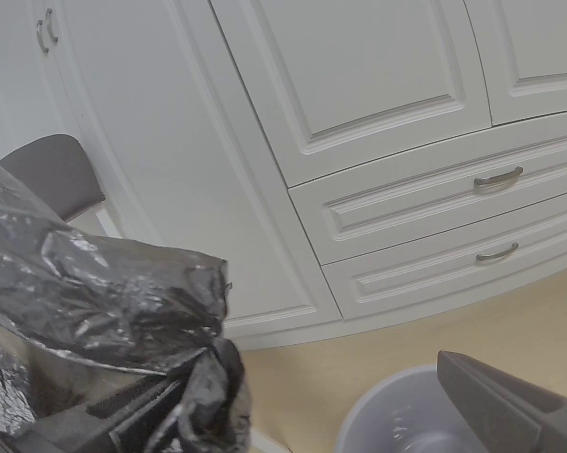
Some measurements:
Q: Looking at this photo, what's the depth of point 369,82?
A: 0.344 m
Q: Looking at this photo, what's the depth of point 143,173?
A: 0.492 m
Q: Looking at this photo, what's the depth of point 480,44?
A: 0.269 m
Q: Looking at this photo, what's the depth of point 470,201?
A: 0.392 m
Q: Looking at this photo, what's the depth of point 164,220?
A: 0.537 m
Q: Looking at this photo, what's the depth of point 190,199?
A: 0.501 m
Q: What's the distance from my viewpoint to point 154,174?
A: 0.489 m
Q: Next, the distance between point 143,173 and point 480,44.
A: 0.683 m
